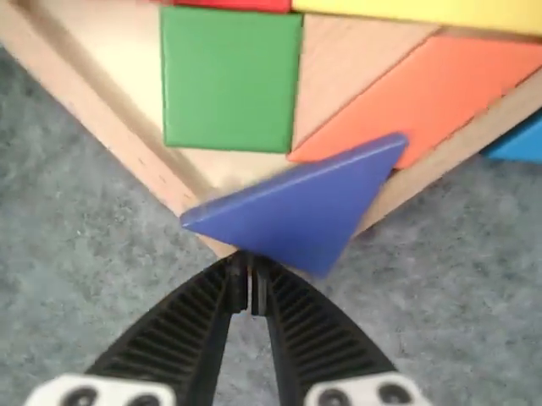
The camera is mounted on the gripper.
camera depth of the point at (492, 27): 9.6 cm.
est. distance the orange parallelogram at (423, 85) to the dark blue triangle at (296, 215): 4.8 cm.
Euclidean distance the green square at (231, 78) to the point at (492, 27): 6.6 cm.
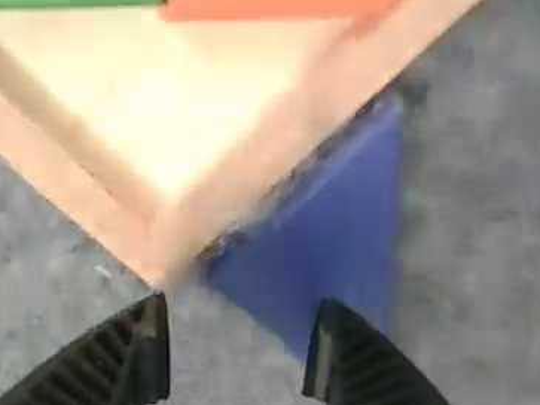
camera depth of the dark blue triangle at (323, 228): 12.1 cm.
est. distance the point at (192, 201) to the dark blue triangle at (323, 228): 2.4 cm.
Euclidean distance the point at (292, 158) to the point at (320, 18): 2.3 cm.
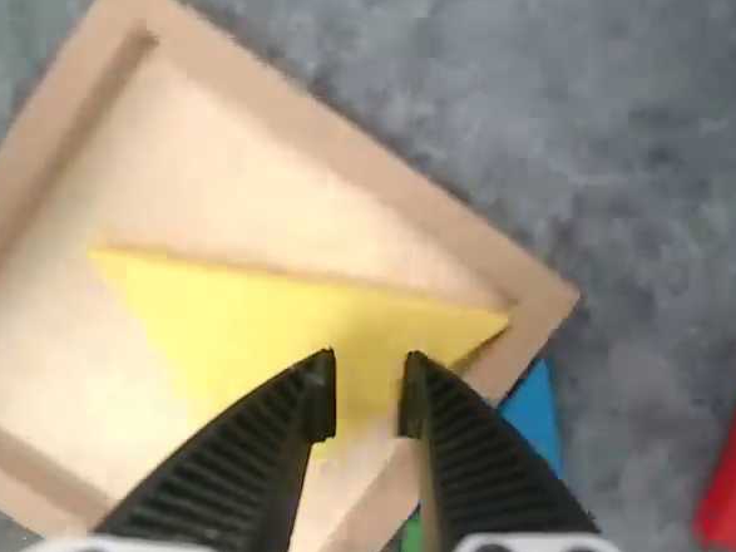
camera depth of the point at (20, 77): 13.0 cm.
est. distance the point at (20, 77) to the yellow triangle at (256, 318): 7.7 cm.
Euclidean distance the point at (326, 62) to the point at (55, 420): 10.7 cm.
